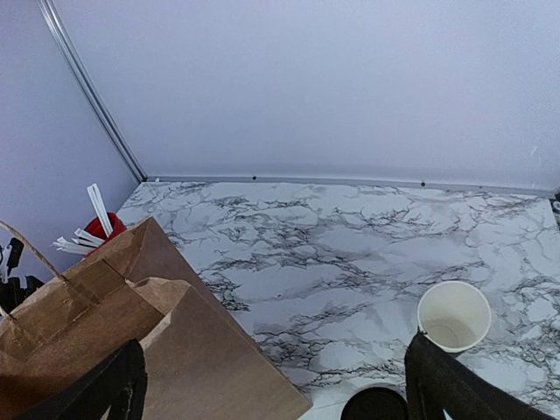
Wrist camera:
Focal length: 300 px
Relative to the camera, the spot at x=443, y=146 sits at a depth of 525 millimetres.
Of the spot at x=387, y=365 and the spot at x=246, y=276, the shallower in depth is the spot at x=387, y=365.
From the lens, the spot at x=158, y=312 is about 275 millimetres away.
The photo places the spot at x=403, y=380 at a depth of 333 millimetres.
